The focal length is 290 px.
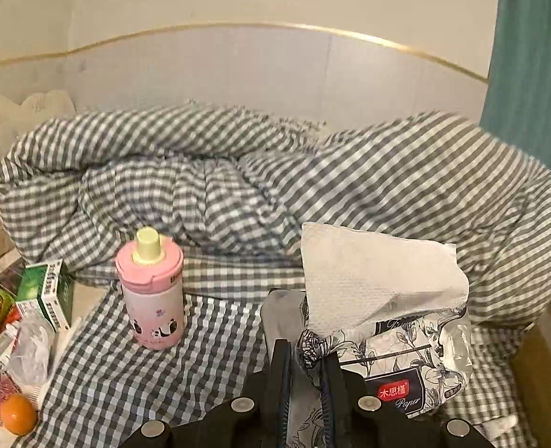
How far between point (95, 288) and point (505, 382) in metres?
0.688

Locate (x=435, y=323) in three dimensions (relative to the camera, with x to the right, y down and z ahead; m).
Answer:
(0.087, 0.052, 0.136)

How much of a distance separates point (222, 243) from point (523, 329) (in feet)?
1.802

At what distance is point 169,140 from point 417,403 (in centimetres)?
45.5

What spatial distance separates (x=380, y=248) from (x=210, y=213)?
302 millimetres

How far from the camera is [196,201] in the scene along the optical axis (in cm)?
40.3

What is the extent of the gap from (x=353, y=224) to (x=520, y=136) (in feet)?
4.517

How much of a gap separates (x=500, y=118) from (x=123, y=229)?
1.536 m

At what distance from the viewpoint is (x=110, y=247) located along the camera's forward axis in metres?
0.418

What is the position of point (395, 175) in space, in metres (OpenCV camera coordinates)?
(0.155, -0.068, 0.359)

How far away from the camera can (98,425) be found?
22.2cm

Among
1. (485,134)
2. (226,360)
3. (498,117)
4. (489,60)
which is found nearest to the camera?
(226,360)

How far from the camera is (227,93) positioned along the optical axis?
1.145m

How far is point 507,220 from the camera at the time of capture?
15.10 inches

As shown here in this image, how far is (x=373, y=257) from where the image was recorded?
12.0cm

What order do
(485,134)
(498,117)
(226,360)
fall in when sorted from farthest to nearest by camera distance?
(498,117), (485,134), (226,360)

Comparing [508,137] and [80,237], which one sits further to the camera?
[508,137]

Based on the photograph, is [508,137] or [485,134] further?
[508,137]

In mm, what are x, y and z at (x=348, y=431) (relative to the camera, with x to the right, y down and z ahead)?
(18, 52, 59)

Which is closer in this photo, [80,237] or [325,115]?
[80,237]

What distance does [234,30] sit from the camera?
1028 mm

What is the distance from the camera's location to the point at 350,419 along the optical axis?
0.204ft

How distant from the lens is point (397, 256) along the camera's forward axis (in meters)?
0.126
